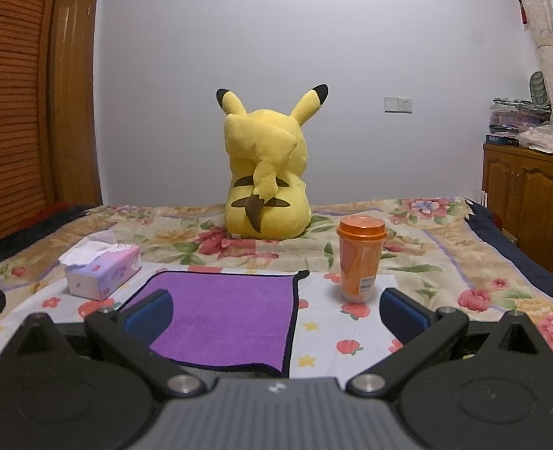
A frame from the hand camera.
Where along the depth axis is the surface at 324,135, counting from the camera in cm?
176 centimetres
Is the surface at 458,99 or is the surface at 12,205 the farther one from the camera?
the surface at 458,99
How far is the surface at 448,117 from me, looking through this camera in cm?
162 centimetres
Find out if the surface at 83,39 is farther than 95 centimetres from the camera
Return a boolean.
true
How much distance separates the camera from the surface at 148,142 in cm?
188 centimetres
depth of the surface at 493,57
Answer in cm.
143 centimetres
